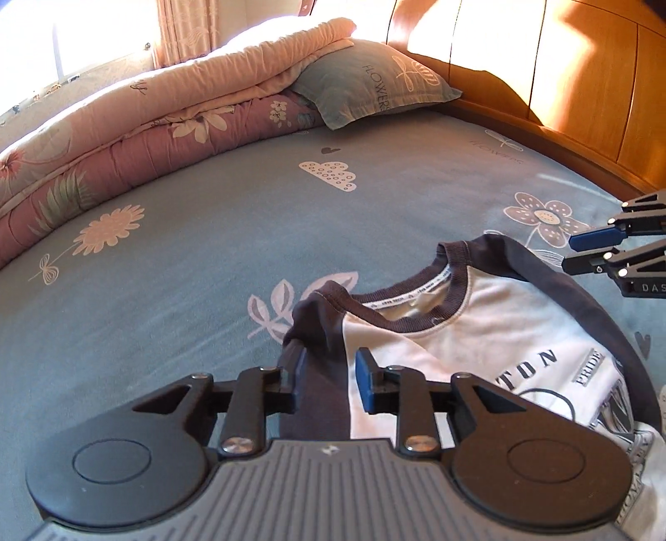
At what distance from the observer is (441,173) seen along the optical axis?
0.486 meters

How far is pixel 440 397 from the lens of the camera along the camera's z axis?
91mm

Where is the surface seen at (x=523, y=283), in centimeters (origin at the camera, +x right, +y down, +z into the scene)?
(20.5, 0.3, 28.3)

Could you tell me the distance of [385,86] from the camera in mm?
605

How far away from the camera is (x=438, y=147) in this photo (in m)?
0.575

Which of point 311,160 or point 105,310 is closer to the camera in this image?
point 105,310

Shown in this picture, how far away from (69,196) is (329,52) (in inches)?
27.01

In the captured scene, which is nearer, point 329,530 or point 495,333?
point 329,530

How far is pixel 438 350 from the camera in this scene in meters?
0.243

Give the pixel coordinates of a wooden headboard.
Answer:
(561, 75)

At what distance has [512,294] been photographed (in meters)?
0.276

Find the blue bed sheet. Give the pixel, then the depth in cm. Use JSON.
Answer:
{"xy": [207, 258], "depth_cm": 35.1}

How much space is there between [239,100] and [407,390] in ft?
2.346

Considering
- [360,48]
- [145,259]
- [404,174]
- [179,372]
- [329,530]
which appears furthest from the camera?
[360,48]

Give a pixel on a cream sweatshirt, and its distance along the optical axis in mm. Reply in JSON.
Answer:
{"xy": [478, 333], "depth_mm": 251}

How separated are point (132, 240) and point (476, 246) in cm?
46.0

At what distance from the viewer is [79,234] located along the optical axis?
421 millimetres

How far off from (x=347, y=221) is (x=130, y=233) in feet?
1.092

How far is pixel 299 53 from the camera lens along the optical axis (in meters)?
0.596

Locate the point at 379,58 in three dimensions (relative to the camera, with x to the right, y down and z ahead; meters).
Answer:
(0.122, -0.546, 0.613)
